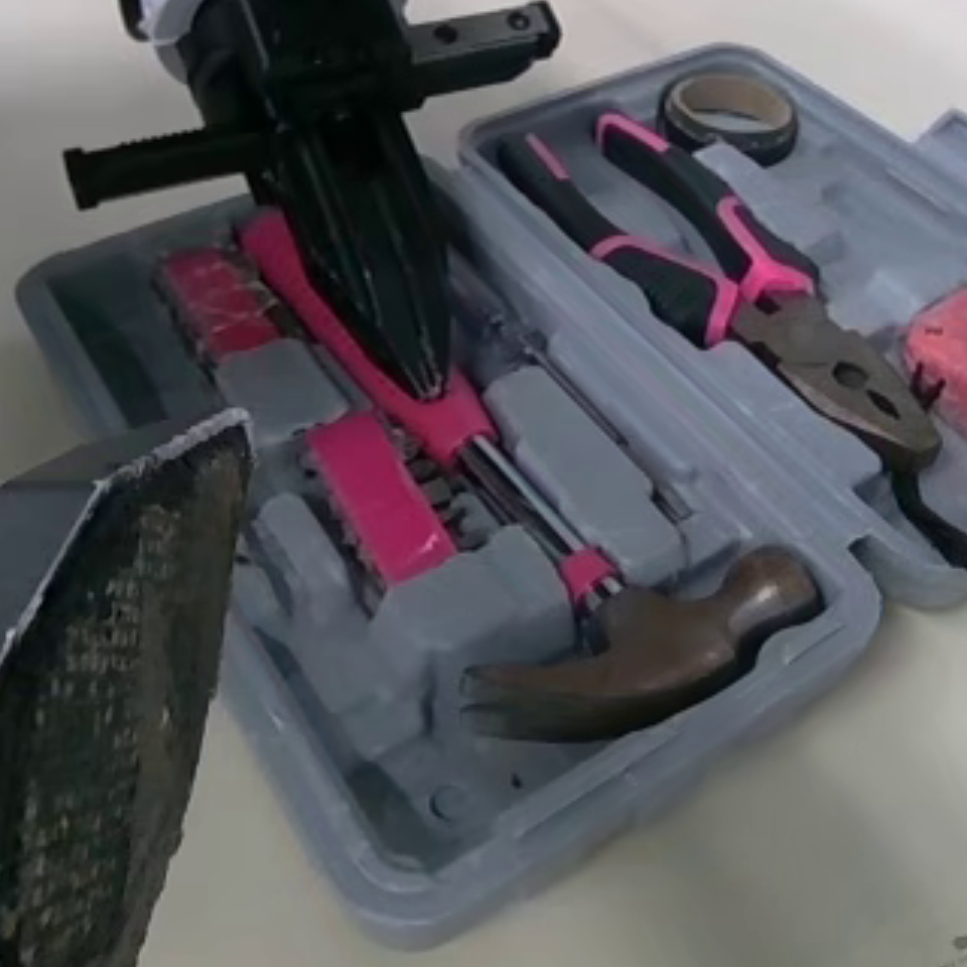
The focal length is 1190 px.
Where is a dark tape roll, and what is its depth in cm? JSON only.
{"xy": [705, 104], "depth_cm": 36.4}
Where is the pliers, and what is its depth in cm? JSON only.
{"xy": [760, 300], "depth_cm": 30.1}
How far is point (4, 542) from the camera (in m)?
0.07
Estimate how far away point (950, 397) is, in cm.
27.9
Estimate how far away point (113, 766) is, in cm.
7.2
